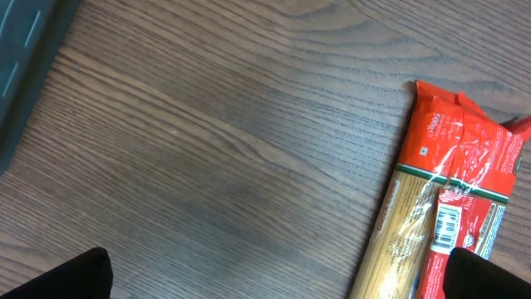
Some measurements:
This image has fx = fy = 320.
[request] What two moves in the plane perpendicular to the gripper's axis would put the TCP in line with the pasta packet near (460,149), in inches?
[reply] right: 5.1, then down: 0.8
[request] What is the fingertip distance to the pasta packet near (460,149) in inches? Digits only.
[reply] 7.1
